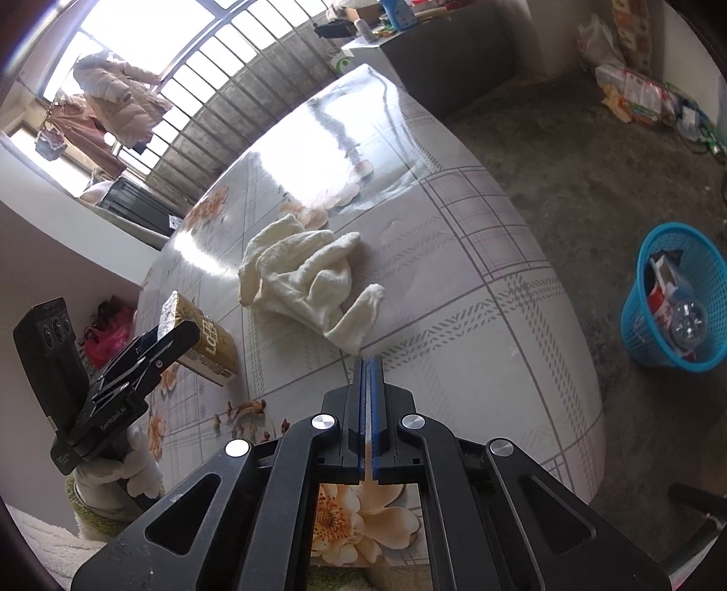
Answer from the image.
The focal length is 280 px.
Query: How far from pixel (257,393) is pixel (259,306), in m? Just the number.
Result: 0.069
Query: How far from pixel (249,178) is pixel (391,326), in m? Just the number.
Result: 0.351
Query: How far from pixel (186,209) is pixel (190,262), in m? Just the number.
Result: 1.857
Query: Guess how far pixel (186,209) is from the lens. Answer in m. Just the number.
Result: 1.715
